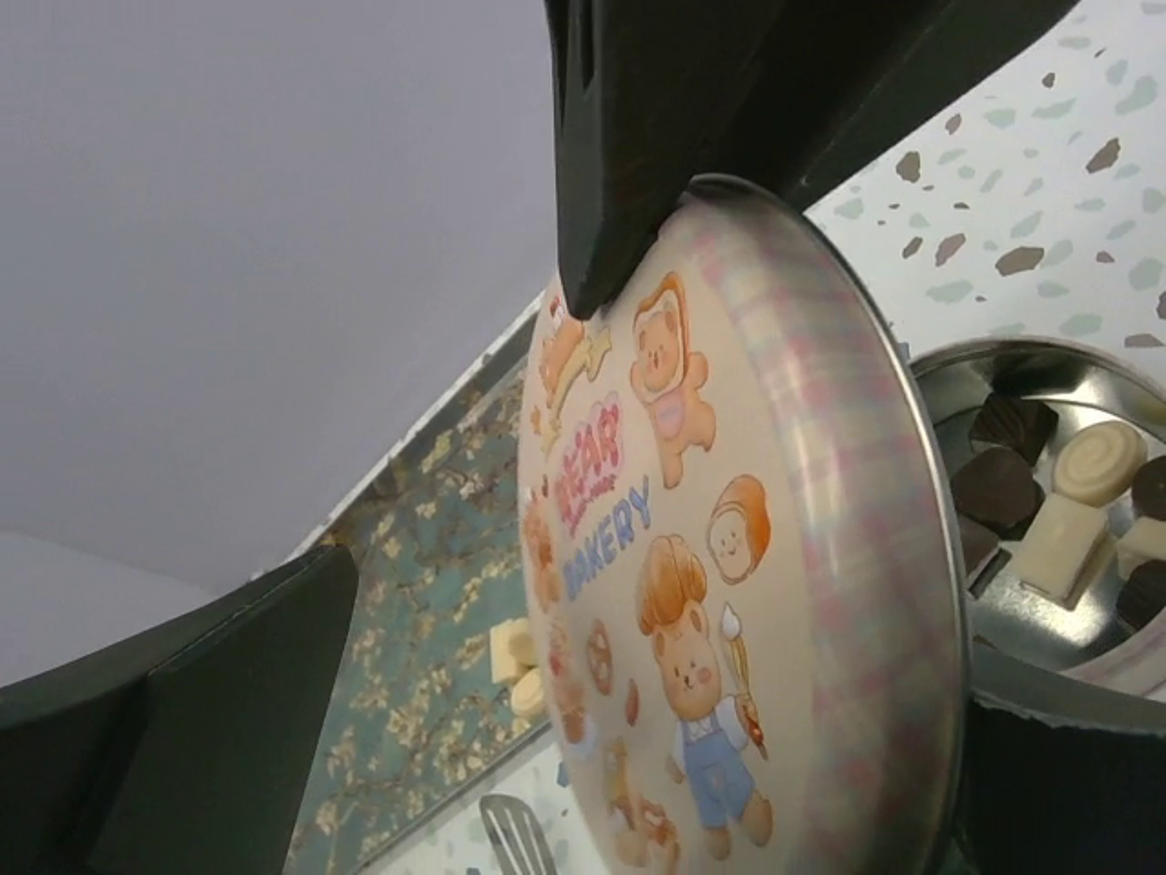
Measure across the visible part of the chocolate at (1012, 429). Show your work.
True span ≈ 2.2 cm
Edge pixels: (1006, 448), (1022, 399)
Apparent span = √((1022 − 1006)² + (448 − 399)²) = 52 px
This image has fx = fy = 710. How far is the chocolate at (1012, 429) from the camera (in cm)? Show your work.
Distance from the camera = focal length × true span ÷ apparent span = 710 × 2.2 ÷ 52 = 30.0 cm
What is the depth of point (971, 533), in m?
0.286
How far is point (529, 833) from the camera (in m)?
0.398
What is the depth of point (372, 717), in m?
0.528
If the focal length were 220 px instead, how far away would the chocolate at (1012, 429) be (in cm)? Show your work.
Distance from the camera = focal length × true span ÷ apparent span = 220 × 2.2 ÷ 52 = 9.3 cm
